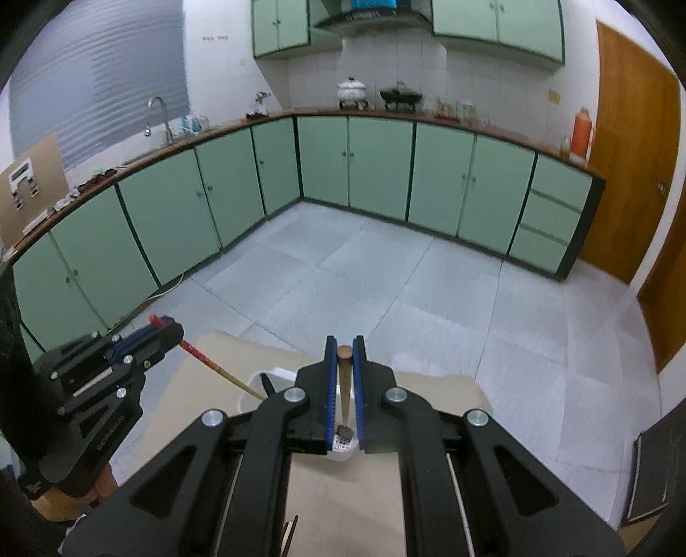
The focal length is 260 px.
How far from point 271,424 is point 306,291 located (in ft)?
4.287

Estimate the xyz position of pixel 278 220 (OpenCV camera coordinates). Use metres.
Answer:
(-0.508, -0.466, 1.958)

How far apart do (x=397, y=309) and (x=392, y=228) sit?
2.520ft

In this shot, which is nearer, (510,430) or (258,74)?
(510,430)

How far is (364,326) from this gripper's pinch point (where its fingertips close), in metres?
1.065

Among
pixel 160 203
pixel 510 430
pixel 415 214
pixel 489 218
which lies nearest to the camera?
pixel 510 430

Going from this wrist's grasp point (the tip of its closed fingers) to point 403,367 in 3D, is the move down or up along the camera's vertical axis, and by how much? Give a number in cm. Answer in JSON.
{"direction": "down", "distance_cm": 31.5}

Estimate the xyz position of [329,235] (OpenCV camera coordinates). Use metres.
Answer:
(-0.100, -0.306, 1.765)

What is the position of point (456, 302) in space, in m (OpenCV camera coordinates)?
(0.579, 0.111, 1.269)

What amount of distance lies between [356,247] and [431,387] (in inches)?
50.98

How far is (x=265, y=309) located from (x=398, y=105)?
1.608m

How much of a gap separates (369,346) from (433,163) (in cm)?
113.4

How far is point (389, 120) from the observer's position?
139.4 centimetres

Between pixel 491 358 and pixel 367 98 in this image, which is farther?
pixel 367 98

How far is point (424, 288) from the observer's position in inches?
53.47

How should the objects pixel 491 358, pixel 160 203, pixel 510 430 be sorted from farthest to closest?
pixel 160 203, pixel 491 358, pixel 510 430

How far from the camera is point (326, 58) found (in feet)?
5.695

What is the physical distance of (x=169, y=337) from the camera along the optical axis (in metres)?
0.151

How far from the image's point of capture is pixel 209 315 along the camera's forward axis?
123.2 centimetres

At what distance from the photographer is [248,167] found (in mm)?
1572

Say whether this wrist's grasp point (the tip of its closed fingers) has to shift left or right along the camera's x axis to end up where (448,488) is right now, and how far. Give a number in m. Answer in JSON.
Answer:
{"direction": "right", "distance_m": 0.022}

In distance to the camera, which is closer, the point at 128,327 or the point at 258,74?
the point at 128,327

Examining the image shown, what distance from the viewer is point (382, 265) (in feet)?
4.969

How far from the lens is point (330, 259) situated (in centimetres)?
156.7

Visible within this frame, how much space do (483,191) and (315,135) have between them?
1242 millimetres

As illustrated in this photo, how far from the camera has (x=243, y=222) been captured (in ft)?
5.619

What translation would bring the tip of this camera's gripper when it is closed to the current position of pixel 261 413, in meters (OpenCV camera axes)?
(-0.026, 0.004, -0.059)
